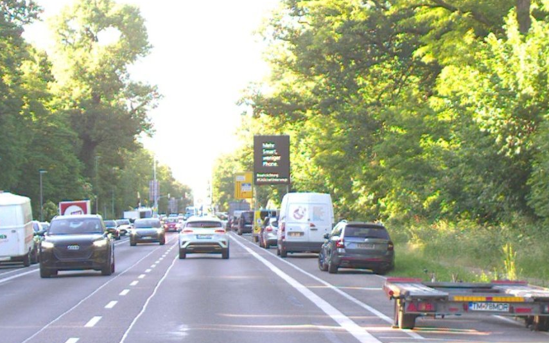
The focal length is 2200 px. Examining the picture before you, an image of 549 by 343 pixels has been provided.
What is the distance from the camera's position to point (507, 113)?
65187 millimetres

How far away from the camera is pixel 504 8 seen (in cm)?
7379

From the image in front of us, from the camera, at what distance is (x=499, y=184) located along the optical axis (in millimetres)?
79915

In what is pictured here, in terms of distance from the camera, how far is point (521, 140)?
2599 inches

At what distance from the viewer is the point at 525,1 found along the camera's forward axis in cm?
7537

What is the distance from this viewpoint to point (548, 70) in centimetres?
6559

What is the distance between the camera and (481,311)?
92.4 ft

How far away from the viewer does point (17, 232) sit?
72062 millimetres

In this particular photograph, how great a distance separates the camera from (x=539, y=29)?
2944 inches
